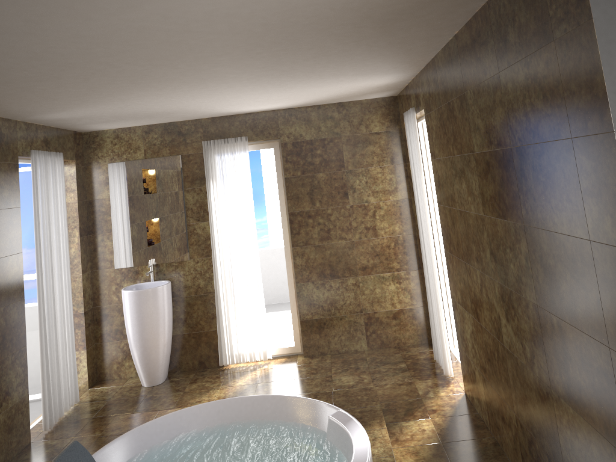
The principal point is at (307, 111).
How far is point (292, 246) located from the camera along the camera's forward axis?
530 cm

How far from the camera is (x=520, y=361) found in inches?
104

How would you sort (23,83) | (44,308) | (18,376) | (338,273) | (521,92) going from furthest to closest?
(338,273) → (44,308) → (18,376) → (23,83) → (521,92)

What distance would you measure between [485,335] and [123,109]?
321cm

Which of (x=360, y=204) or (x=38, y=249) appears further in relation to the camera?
(x=360, y=204)

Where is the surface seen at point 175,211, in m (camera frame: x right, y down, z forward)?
(-1.37, 1.03, 5.35)

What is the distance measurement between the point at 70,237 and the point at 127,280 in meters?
0.72

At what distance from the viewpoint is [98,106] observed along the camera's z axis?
13.5ft

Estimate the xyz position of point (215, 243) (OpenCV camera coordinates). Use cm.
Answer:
(-94, 135, 529)

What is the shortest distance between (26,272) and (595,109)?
5.21 meters

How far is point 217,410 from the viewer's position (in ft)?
12.4

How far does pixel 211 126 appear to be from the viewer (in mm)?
5466

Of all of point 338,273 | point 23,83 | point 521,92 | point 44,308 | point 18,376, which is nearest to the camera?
point 521,92

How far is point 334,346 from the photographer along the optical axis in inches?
203

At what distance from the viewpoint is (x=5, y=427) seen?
3703mm

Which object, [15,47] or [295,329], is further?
[295,329]

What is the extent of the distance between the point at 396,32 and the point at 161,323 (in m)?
3.65

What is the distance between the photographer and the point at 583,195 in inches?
71.2

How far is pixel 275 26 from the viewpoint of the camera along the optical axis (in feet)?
8.31

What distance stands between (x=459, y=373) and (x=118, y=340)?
329 centimetres

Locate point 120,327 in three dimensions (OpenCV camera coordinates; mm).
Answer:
(-1892, 2175, 5232)

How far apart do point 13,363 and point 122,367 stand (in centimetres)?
151
